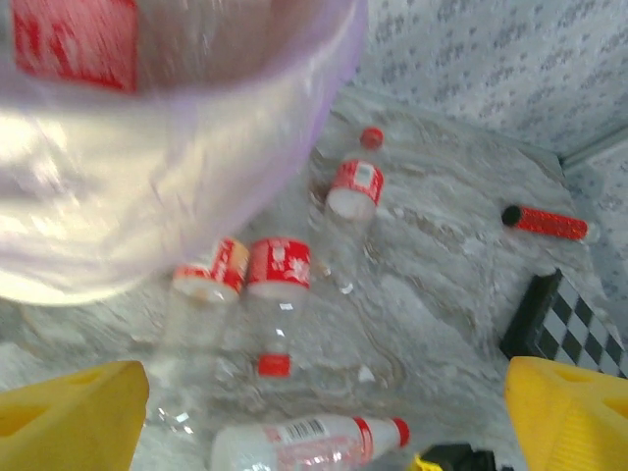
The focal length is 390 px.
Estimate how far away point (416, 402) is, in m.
0.46
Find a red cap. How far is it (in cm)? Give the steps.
Pixel: (271, 365)
Edges: (258, 366), (289, 366)
Size in pixels = 289 − 258 = 31 px
Real size ≈ 2.9 cm
Depth = focal length × real size ÷ size in pixels = 390 × 2.9 ÷ 31 = 36.5 cm
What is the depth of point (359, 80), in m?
0.63
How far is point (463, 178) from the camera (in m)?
0.66
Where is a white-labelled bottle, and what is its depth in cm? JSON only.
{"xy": [321, 442], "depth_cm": 33.4}
